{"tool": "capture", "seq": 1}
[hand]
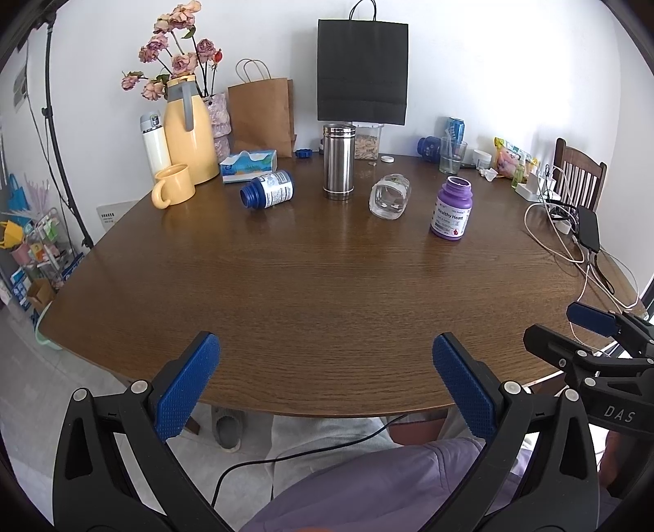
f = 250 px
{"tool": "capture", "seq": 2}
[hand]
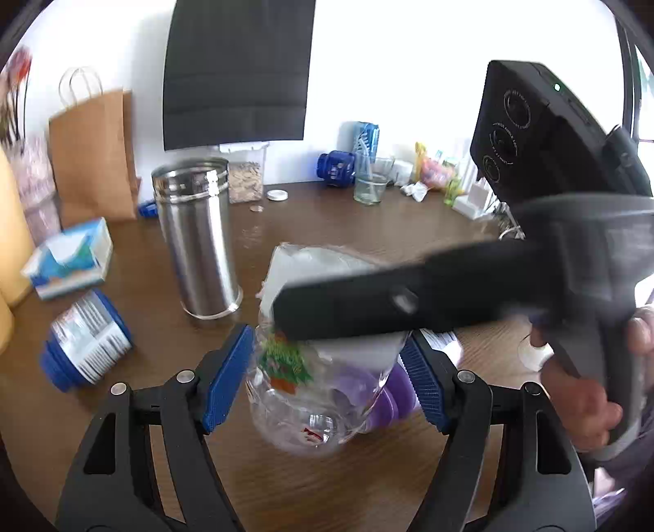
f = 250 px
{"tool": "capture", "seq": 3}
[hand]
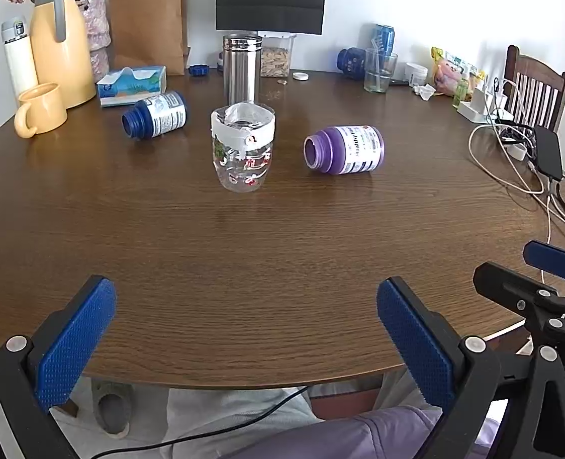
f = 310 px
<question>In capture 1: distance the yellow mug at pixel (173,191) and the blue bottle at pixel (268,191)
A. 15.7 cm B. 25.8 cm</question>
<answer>B. 25.8 cm</answer>
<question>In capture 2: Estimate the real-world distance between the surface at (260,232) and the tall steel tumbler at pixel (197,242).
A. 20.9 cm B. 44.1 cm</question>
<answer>A. 20.9 cm</answer>
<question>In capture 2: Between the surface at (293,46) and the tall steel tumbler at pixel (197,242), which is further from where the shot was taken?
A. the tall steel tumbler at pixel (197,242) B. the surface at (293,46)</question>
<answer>B. the surface at (293,46)</answer>
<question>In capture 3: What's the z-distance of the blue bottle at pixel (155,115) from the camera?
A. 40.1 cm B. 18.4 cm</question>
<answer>A. 40.1 cm</answer>
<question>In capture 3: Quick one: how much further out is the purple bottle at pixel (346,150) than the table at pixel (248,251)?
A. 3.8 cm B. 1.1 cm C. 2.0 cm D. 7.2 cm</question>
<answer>D. 7.2 cm</answer>
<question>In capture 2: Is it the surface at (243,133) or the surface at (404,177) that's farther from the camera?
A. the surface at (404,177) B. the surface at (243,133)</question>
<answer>A. the surface at (404,177)</answer>
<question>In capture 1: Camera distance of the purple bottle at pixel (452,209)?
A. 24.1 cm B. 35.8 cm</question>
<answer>B. 35.8 cm</answer>
